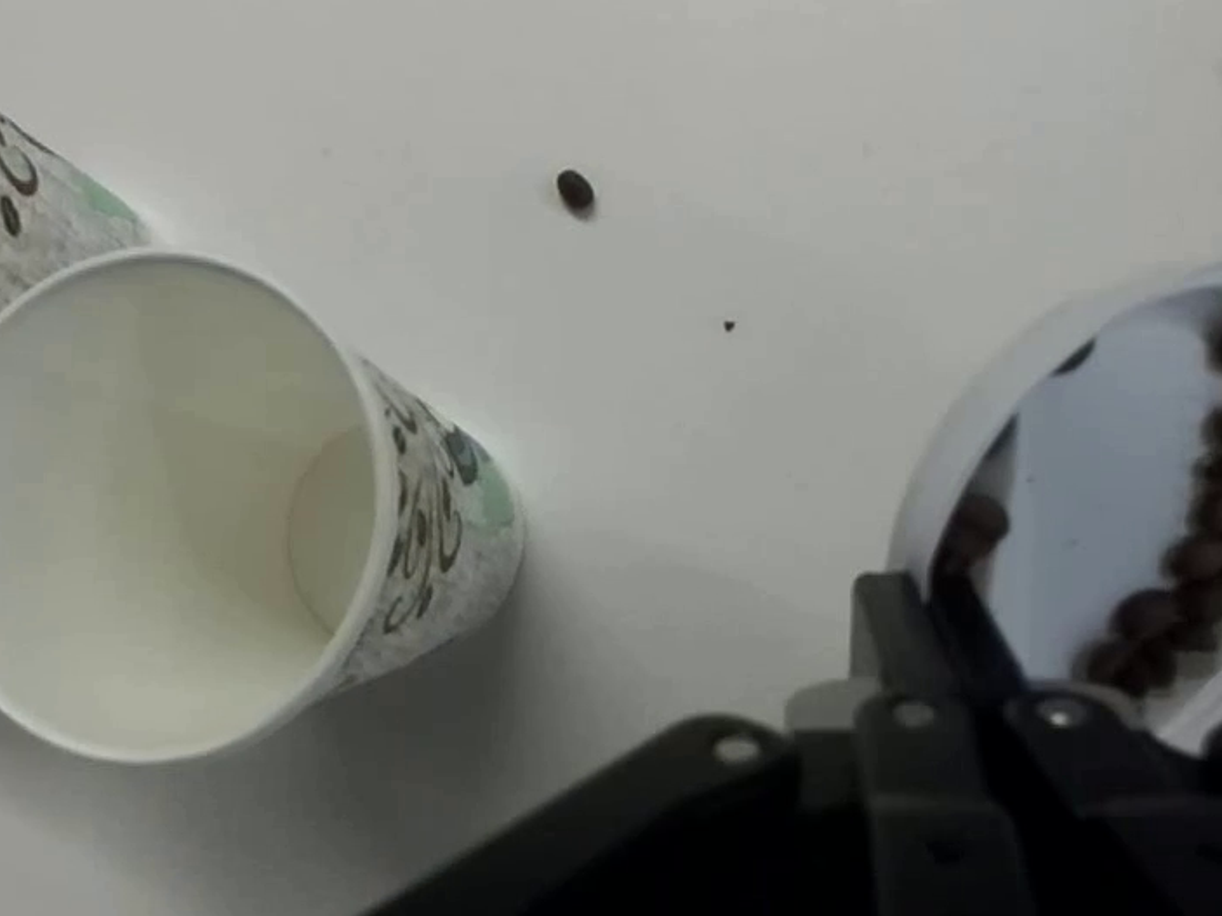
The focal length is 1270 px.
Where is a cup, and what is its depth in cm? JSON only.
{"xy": [223, 529], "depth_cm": 29.5}
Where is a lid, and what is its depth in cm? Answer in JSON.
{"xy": [1073, 438], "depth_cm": 18.2}
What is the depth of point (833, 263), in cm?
31.5
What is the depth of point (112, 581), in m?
0.257
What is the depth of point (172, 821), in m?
0.334
